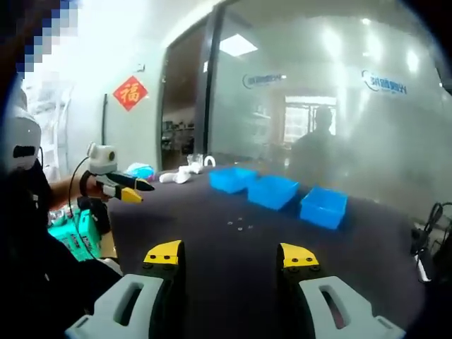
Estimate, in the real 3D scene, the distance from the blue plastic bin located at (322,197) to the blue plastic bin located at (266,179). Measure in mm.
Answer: 212
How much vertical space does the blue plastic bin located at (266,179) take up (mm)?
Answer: 53
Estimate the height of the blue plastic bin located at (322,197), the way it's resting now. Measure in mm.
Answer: 49
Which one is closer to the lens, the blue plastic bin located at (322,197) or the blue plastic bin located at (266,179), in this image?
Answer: blue plastic bin located at (322,197)
